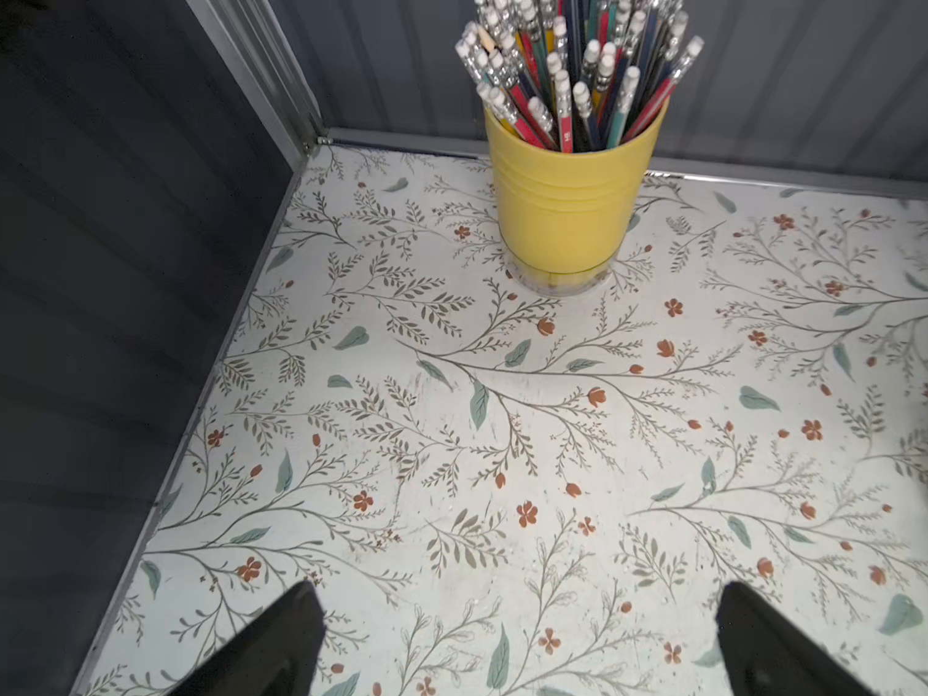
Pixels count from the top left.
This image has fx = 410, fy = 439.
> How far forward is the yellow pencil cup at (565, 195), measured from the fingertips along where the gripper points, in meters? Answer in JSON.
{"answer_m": 0.21}
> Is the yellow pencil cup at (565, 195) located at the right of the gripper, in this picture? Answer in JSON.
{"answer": true}
